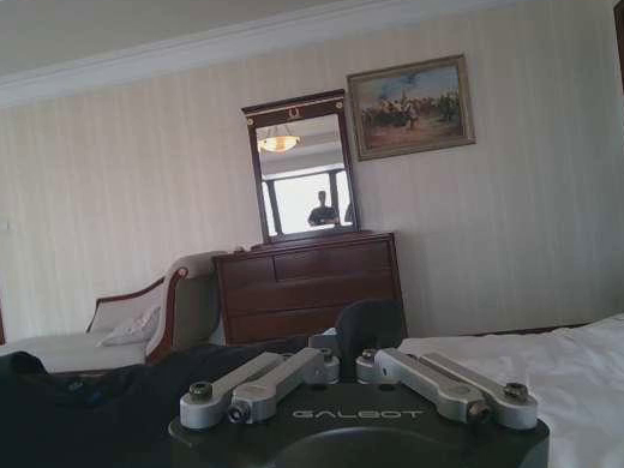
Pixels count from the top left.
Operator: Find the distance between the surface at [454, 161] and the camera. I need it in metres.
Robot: 3.21
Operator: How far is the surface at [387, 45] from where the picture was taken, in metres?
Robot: 3.25
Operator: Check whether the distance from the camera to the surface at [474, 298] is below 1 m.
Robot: No
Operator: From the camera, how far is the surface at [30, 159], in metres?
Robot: 3.78
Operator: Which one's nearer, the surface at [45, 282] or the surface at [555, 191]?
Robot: surface at [555, 191]
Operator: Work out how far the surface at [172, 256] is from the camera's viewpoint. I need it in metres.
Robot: 3.60
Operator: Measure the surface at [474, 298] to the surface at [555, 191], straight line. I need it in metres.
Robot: 0.89
